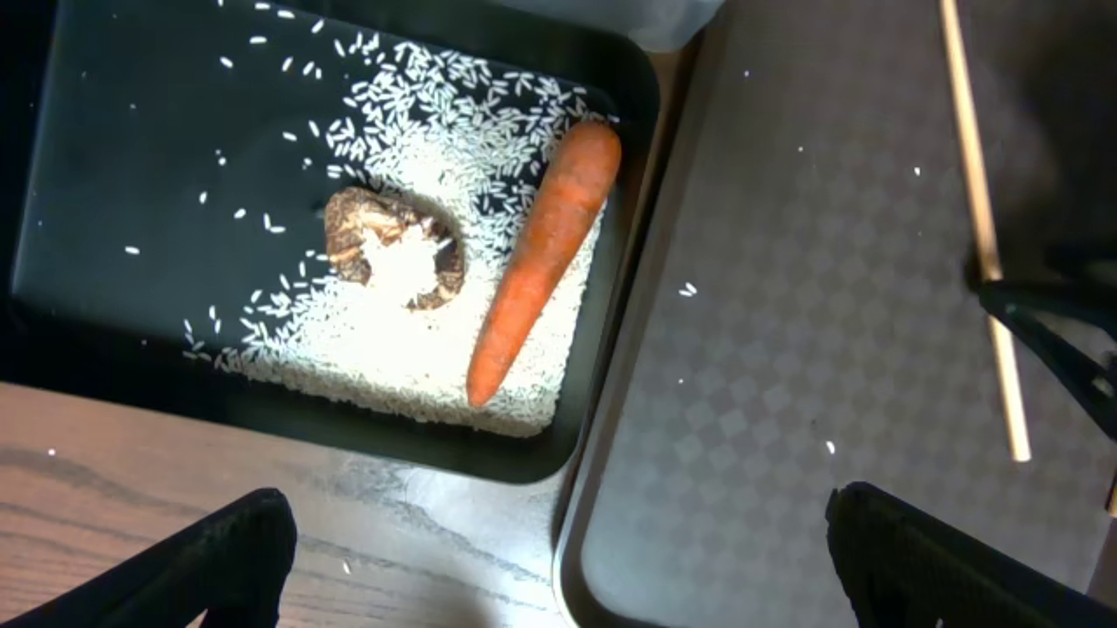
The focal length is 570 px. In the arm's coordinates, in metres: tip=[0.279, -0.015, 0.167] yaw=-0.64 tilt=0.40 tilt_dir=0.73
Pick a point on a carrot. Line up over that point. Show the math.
Carrot: pixel (583, 166)
Going straight down, the gripper lands at: (529, 362)
Offset right in the picture ≈ 0.020 m
Offset up in the picture ≈ 0.085 m
Picture right, in the arm's axes = (cos(yaw), sin(yaw)) = (cos(-0.64), sin(-0.64)) = (0.802, -0.597)
Picture up, in the arm's axes = (-sin(yaw), cos(yaw)) = (0.597, 0.802)
Move = offset right × picture right + offset up × picture up = 0.020 × (0.802, -0.597) + 0.085 × (0.597, 0.802) = (0.067, 0.056) m
Target = tip + move = (0.279, -0.015) + (0.067, 0.056) = (0.346, 0.041) m
Length of the move = √(0.067² + 0.056²) = 0.087 m
Lined up already (within 0.02 m)? 0.087 ≥ 0.02, so no
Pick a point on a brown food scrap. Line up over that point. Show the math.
Brown food scrap: pixel (362, 211)
Going straight down, the gripper lands at: (529, 362)
Offset right in the picture ≈ -0.070 m
Offset up in the picture ≈ 0.066 m
Picture right, in the arm's axes = (cos(yaw), sin(yaw)) = (cos(-0.64), sin(-0.64)) = (0.802, -0.597)
Picture up, in the arm's axes = (-sin(yaw), cos(yaw)) = (0.597, 0.802)
Move = offset right × picture right + offset up × picture up = -0.070 × (0.802, -0.597) + 0.066 × (0.597, 0.802) = (-0.017, 0.095) m
Target = tip + move = (0.279, -0.015) + (-0.017, 0.095) = (0.262, 0.080) m
Length of the move = √((-0.017)² + 0.095²) = 0.097 m
Lined up already (within 0.02 m)? 0.097 ≥ 0.02, so no
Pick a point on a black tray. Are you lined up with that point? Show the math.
Black tray: pixel (88, 351)
Going straight down, the gripper lands at: (529, 362)
Offset right in the picture ≈ -0.200 m
Offset up in the picture ≈ 0.003 m
Picture right, in the arm's axes = (cos(yaw), sin(yaw)) = (cos(-0.64), sin(-0.64)) = (0.802, -0.597)
Picture up, in the arm's axes = (-sin(yaw), cos(yaw)) = (0.597, 0.802)
Move = offset right × picture right + offset up × picture up = -0.200 × (0.802, -0.597) + 0.003 × (0.597, 0.802) = (-0.159, 0.122) m
Target = tip + move = (0.279, -0.015) + (-0.159, 0.122) = (0.120, 0.107) m
Length of the move = √((-0.159)² + 0.122²) = 0.200 m
Lined up (within 0.02 m)? 0.200 ≥ 0.02, so no
